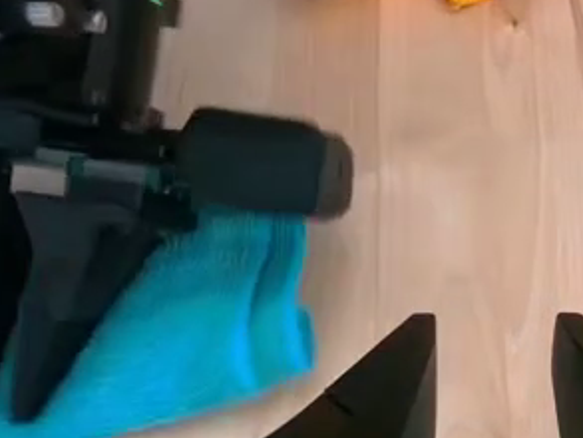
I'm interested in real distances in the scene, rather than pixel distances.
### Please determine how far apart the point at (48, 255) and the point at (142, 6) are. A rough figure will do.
around 8 cm

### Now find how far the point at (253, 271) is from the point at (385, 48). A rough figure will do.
around 12 cm

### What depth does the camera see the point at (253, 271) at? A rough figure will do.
around 25 cm

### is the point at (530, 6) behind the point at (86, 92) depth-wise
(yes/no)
yes

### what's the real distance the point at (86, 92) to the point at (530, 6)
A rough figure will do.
around 21 cm

